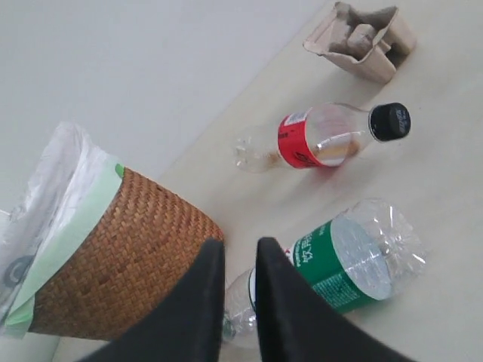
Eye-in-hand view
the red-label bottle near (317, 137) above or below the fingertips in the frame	Above
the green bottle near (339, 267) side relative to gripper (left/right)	Right
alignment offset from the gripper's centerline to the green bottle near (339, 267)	Right 7.0 cm; down 8.2 cm
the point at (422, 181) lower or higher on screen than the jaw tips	Higher
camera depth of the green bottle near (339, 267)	25.4 cm
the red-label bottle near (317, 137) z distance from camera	36.0 cm
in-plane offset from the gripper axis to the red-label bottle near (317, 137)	Right 7.8 cm; down 2.8 cm
